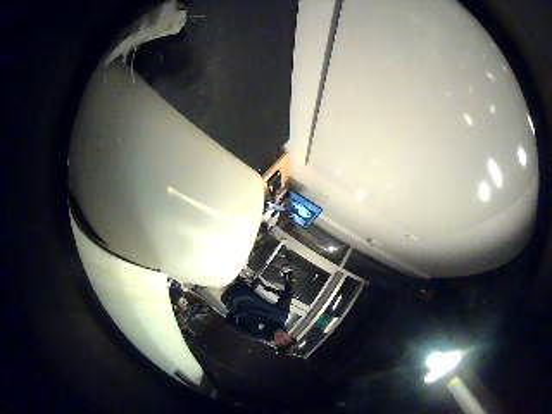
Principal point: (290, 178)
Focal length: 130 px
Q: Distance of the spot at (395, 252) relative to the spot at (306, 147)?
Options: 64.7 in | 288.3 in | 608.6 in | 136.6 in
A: 64.7 in
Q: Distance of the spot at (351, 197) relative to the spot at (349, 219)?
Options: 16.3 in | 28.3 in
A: 16.3 in
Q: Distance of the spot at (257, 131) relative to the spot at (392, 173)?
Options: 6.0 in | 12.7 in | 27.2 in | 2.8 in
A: 27.2 in
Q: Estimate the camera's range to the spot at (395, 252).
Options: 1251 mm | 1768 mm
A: 1251 mm
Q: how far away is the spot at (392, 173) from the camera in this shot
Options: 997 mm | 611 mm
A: 611 mm
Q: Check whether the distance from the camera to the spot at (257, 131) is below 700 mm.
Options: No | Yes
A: Yes
